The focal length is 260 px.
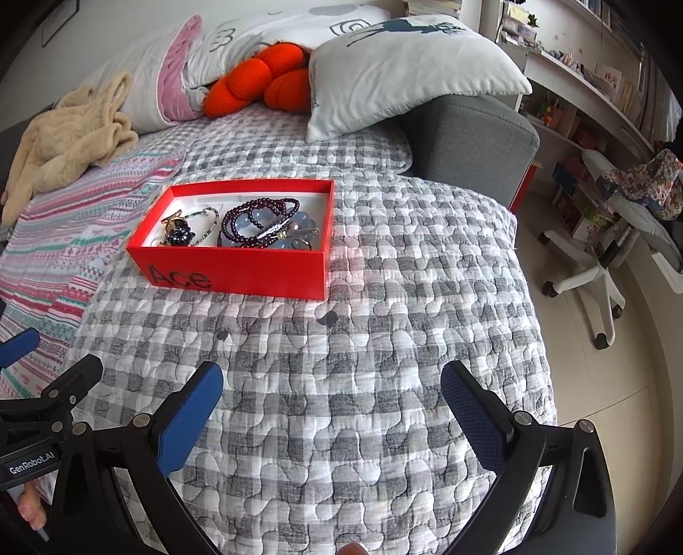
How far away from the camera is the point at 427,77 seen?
27.6 cm

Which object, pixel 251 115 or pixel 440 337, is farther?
pixel 251 115

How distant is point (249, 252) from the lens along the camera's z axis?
6.81 inches

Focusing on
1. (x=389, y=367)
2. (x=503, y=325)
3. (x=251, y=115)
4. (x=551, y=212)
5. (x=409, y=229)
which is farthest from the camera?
(x=551, y=212)

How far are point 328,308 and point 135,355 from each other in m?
0.178

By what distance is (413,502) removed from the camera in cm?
12.0

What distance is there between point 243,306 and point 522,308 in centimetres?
26.9

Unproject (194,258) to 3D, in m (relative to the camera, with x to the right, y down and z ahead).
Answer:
(-0.108, -0.023, 0.183)

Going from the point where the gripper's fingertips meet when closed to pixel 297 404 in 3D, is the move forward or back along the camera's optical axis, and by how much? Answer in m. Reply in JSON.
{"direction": "forward", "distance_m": 0.036}

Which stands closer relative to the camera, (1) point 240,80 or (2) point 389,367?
(2) point 389,367

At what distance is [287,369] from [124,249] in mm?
271

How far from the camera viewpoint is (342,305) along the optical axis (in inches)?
8.38

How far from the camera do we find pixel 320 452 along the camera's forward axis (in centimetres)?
14.4

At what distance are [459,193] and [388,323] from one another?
0.240m

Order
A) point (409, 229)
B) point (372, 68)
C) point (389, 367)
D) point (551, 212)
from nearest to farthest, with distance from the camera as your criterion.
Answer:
point (389, 367) < point (409, 229) < point (372, 68) < point (551, 212)

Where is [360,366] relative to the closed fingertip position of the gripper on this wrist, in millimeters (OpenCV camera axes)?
(18, 19, 52)

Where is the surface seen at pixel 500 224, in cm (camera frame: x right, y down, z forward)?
(22.3, -8.6, 29.4)

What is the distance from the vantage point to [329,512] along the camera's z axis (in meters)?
0.118

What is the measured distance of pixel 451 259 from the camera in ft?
0.800

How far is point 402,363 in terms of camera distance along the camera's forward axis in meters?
0.183

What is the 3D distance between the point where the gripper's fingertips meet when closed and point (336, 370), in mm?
56

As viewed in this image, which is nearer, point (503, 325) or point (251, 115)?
point (503, 325)

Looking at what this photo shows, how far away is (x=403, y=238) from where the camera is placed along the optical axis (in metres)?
0.262

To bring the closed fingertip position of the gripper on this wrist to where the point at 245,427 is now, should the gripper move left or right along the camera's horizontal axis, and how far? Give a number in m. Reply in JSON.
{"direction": "left", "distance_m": 0.061}

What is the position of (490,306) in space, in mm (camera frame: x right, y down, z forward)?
(147, 17, 214)

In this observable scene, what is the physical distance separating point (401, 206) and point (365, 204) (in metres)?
0.043

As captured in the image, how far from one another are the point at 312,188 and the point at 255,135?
365mm
